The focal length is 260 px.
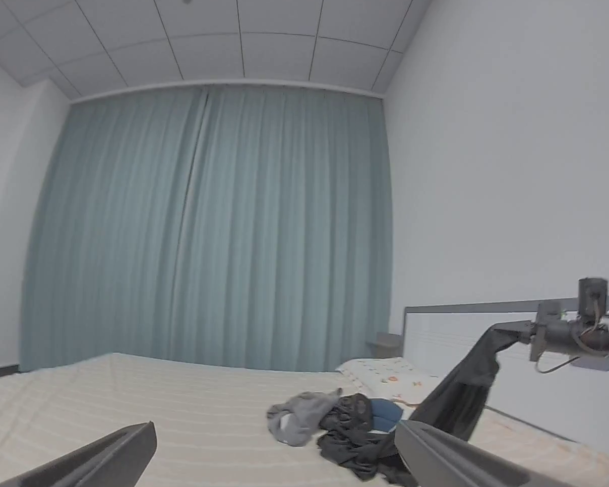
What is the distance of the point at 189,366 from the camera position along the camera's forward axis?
1.333m

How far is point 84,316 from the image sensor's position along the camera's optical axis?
1654mm

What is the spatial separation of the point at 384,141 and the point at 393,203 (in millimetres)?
653

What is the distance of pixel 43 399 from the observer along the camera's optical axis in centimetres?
49.4

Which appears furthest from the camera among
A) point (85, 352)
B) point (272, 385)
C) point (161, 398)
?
point (85, 352)

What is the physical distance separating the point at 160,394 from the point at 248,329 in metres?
1.027

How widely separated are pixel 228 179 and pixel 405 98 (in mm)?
1591

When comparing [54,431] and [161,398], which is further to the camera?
[161,398]

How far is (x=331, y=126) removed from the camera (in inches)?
93.76

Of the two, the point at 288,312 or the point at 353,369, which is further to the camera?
the point at 288,312

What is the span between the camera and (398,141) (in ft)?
7.191

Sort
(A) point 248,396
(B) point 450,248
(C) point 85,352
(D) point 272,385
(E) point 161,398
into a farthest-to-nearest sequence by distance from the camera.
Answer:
(C) point 85,352 → (B) point 450,248 → (D) point 272,385 → (A) point 248,396 → (E) point 161,398

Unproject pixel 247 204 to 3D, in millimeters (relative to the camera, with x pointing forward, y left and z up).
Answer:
(2074, 448, 320)

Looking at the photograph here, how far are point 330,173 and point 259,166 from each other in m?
0.589

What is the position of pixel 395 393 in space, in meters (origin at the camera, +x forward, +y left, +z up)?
(0.965, -0.402, -0.611)

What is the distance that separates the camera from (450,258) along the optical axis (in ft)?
4.455

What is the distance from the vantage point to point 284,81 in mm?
2409

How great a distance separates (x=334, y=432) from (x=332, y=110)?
256.8cm

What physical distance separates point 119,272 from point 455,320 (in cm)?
233.4

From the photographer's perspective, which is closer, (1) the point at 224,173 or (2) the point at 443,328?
(2) the point at 443,328

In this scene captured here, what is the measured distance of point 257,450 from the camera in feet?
1.717

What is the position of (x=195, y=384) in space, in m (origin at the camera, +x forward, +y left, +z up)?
(1.009, 0.493, -0.633)

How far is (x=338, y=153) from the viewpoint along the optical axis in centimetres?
231.1
